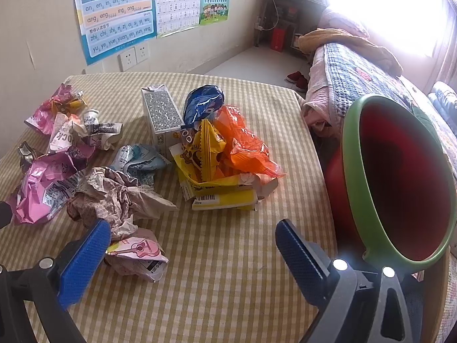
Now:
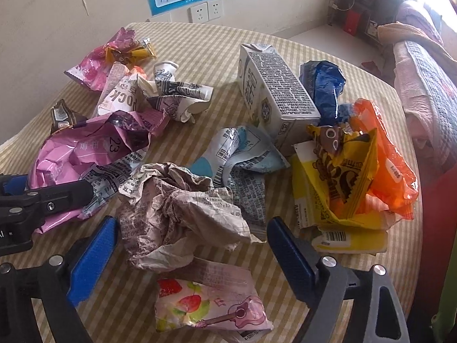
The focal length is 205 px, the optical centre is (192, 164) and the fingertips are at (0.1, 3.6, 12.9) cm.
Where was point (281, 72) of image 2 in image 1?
[163, 103]
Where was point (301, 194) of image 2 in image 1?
[182, 178]
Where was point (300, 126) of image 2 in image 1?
[170, 135]
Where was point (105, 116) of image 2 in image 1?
[55, 151]
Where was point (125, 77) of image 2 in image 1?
[65, 123]
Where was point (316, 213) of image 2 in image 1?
[192, 187]
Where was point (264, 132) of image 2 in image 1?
[152, 146]
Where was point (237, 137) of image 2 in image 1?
[131, 151]
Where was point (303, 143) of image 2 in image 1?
[175, 145]
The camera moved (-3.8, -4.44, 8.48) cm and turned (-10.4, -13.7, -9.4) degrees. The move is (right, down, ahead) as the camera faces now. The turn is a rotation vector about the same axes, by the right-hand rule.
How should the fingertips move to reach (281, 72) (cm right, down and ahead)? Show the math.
Same point in image 1: (163, 103)
Lens distortion: too large to triangulate
Depth by eye ≈ 15.4 cm
Right of the camera ≈ 7.8 cm
Down from the camera ≈ -8.1 cm
From the fingertips = (right, down, depth) - fingertips = (7.8, -8.1, 15.4) - (0.1, 3.6, 12.9) = (7.7, -11.7, 2.5) cm
Is that point where the fingertips would close? no
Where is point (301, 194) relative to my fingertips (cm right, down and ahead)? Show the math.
Same point in image 1: (182, 178)
Lens distortion: too large to triangulate
Depth by eye ≈ 13.5 cm
Right of the camera ≈ 8.1 cm
Down from the camera ≈ 2.2 cm
From the fingertips = (right, down, depth) - fingertips = (8.1, 2.2, 13.5) - (0.1, 3.6, 12.9) = (8.0, -1.4, 0.6) cm
Is that point where the fingertips would close? no
